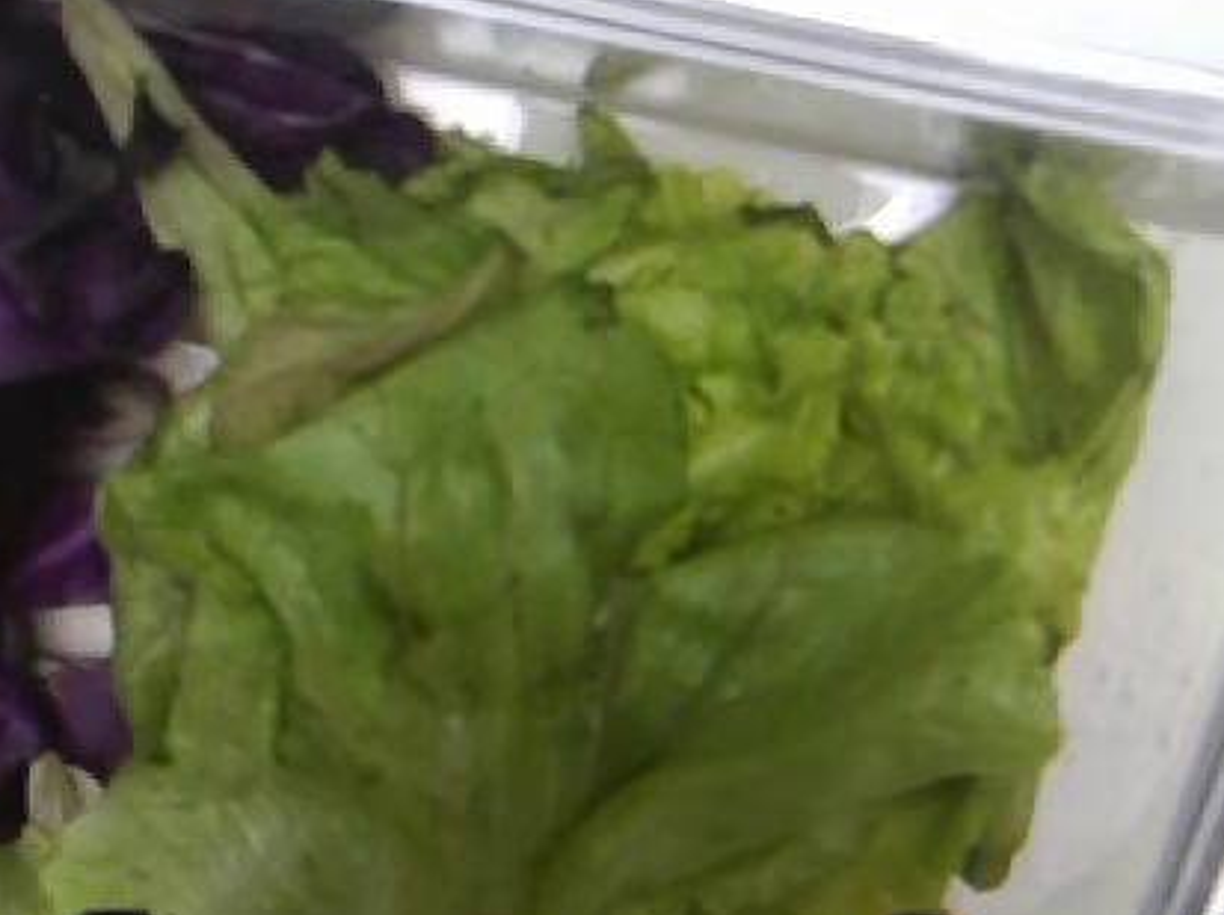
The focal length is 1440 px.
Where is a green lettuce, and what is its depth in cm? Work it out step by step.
Location: (609, 546)
Endpoints: (117, 562), (1056, 736)
Apparent size = √((1056 − 117)² + (736 − 562)²) = 955 px
Physical size ≈ 9.1 cm
Depth = focal length × physical size / apparent size = 1440 × 9.1 / 955 = 13.7 cm
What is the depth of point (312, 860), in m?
0.153
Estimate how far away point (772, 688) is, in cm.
14.0
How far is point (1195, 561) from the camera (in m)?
0.160
